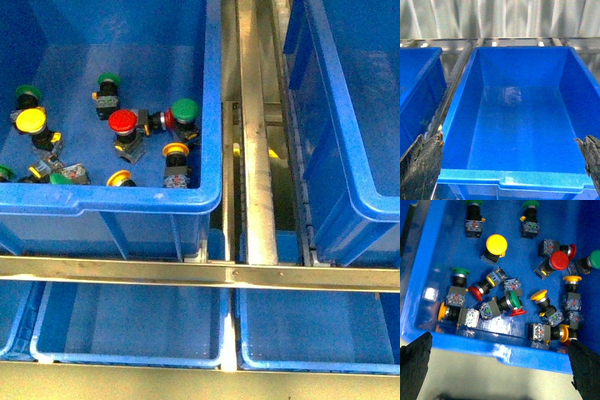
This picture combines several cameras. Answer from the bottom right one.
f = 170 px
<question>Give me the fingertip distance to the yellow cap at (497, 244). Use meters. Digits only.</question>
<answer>0.246</answer>
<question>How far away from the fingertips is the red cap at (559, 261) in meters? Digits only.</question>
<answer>0.273</answer>
